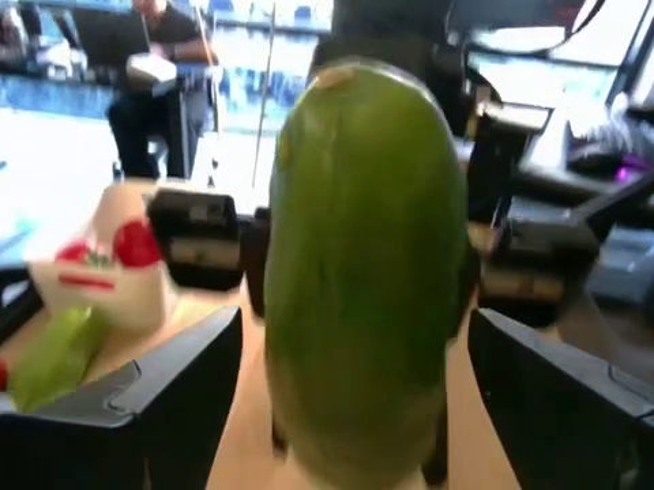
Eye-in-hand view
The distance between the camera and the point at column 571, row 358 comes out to 8 centimeters.
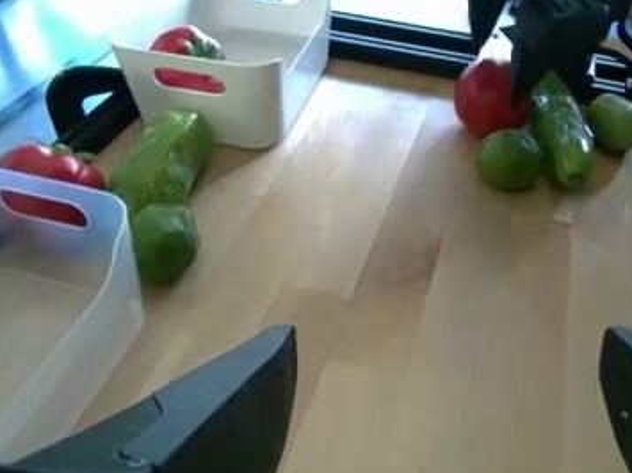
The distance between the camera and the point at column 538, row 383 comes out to 33 centimeters.
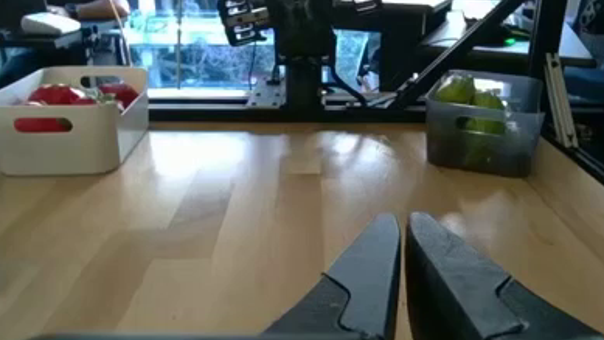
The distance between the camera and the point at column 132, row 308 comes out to 38 centimeters.
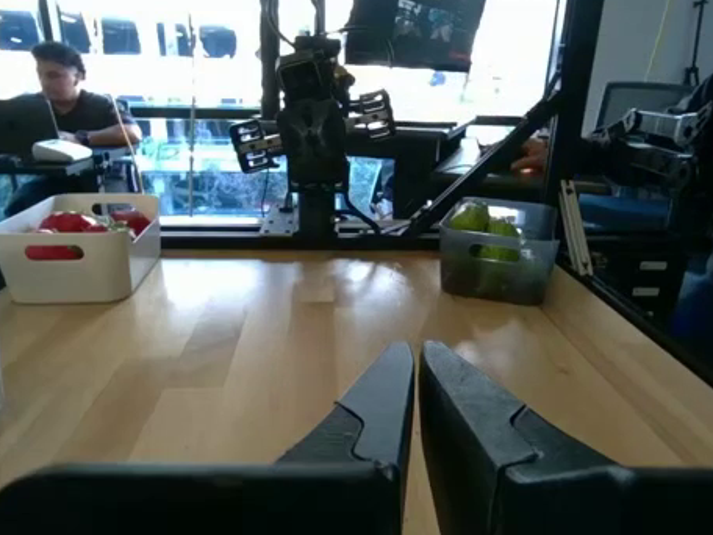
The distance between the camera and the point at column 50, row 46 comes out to 240 centimeters.
